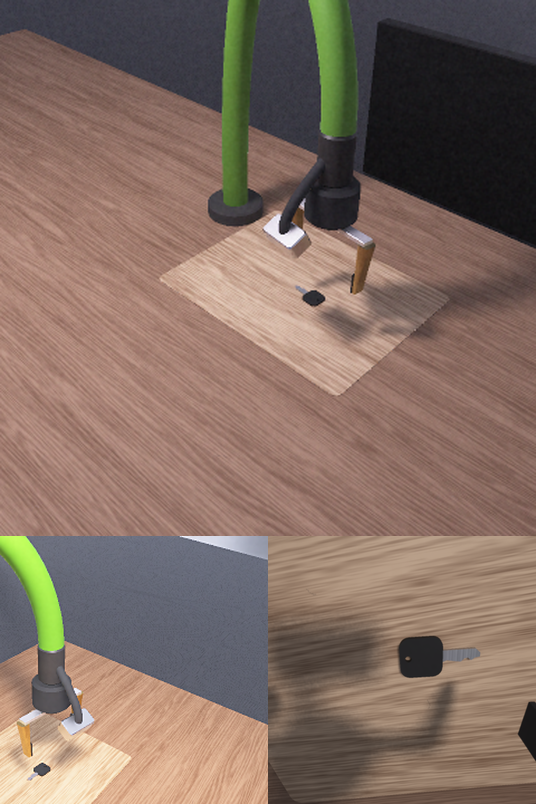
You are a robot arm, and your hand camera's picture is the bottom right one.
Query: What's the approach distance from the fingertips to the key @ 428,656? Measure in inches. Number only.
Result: 2.3
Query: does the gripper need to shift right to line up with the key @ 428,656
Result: yes
